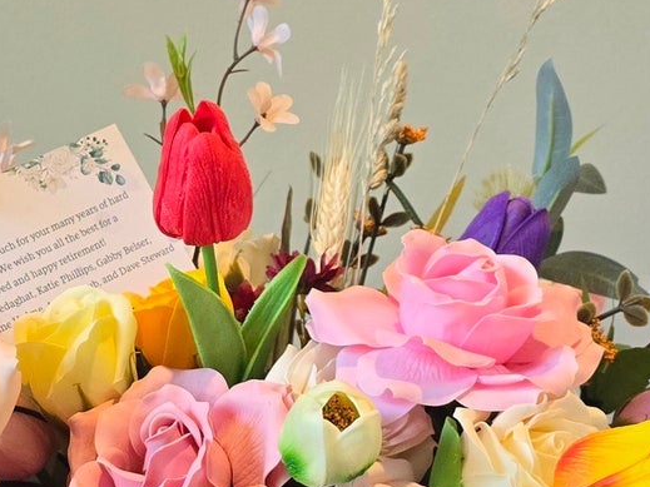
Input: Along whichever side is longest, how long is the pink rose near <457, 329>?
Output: 10.9 cm
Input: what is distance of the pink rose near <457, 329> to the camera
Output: 64.0 cm
